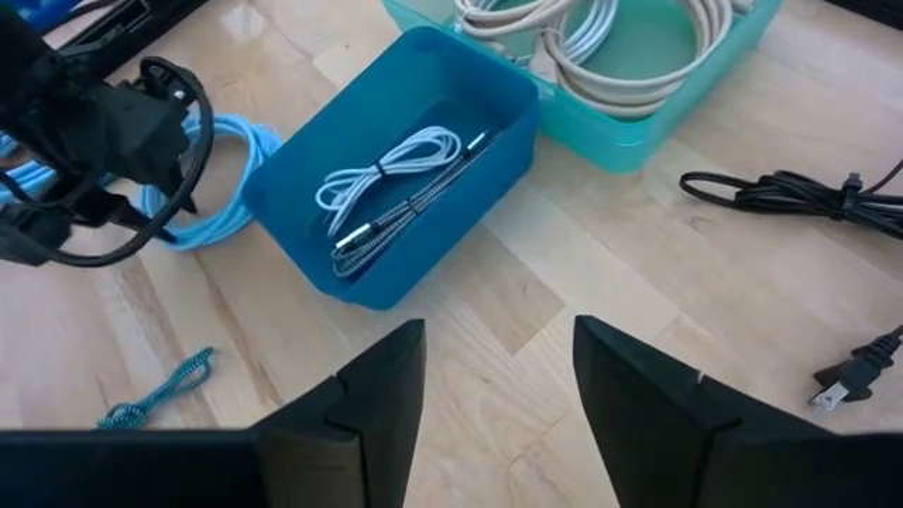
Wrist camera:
Q1. For the TCP to reach the teal bin @ (615, 141), what translation is needed in the TCP frame?
A. 9.2 cm left, 2.2 cm up and 19.8 cm forward
B. 9.2 cm right, 2.2 cm up and 19.8 cm forward
C. 9.2 cm right, 2.2 cm down and 19.8 cm forward
D. 9.2 cm left, 2.2 cm down and 19.8 cm forward
A1. B

Q2. The blue bin @ (433, 83) sits on which side of the fingers, left or right?
A. left
B. right
A2. A

Q3. Give the along-axis distance from the fingertip plane to the blue bin @ (433, 83).
A. 45.7 cm
B. 30.5 cm
C. 68.4 cm
D. 20.4 cm
A3. B

Q4. Give the up/down error between the gripper's forward axis and the blue bin @ (433, 83), measured in the wrist camera view.
A. 5.6 cm up
B. 5.6 cm down
A4. A

